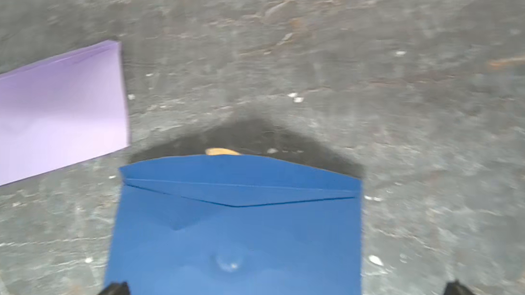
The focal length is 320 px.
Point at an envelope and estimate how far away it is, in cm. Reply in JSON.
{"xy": [235, 246], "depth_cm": 27.4}
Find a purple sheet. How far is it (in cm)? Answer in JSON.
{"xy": [44, 117], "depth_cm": 32.1}
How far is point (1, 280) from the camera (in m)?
0.283
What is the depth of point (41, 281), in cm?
28.0
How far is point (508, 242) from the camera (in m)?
0.259
